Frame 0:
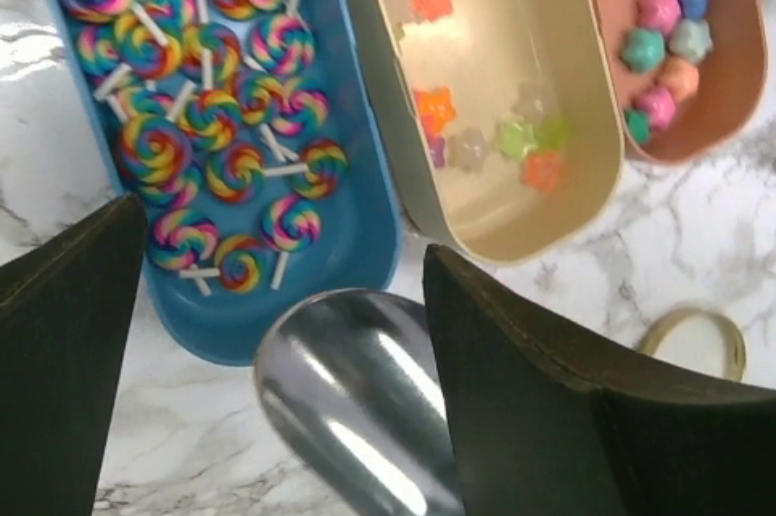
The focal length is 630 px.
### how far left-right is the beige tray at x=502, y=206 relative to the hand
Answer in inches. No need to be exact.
right: 4

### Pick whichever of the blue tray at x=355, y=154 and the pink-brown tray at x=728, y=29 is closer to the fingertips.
blue tray

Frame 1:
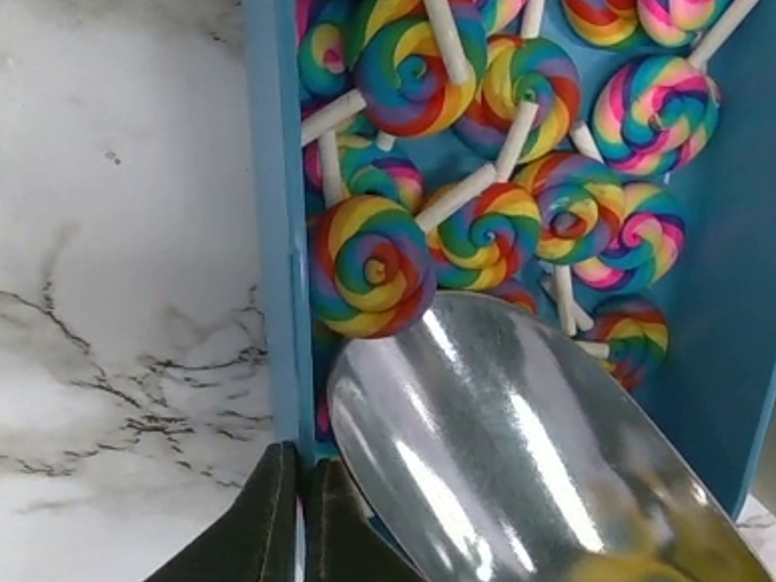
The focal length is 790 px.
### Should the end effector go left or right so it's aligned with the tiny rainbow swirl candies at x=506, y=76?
right

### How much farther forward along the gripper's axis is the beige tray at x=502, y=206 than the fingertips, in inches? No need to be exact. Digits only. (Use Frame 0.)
4

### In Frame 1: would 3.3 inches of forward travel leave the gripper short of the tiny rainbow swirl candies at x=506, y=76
Nope

